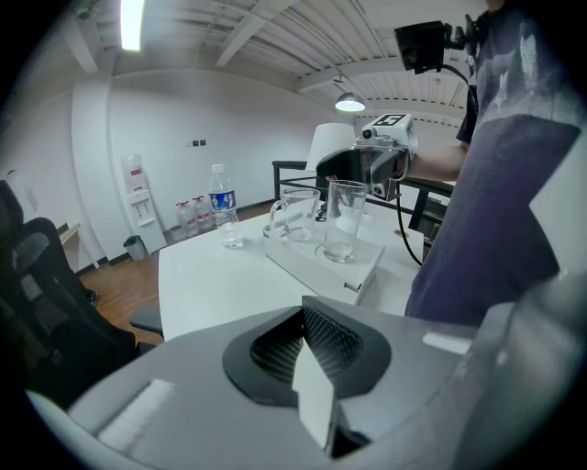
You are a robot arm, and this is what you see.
Is the spot at pixel (273, 144) further away from the camera than the spot at pixel (198, 184)? Format: JSON Answer: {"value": true}
distance camera the spot at pixel (253, 197)
Use cm. Format: JSON Answer: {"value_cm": 272}
What's the length of the vector from the spot at pixel (231, 117) to the spot at pixel (289, 124) in cm? Format: JSON Answer: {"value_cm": 127}
The spot at pixel (404, 133) and the spot at pixel (231, 117): which of them is farther from the lens? Format: JSON Answer: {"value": "spot at pixel (231, 117)"}
The spot at pixel (289, 124) vs the spot at pixel (205, 217): is the first one farther from the camera? Format: JSON Answer: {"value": true}
Length of the straight line joining the spot at pixel (404, 133) and the spot at pixel (273, 144) in cm? Format: JSON Answer: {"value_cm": 299}
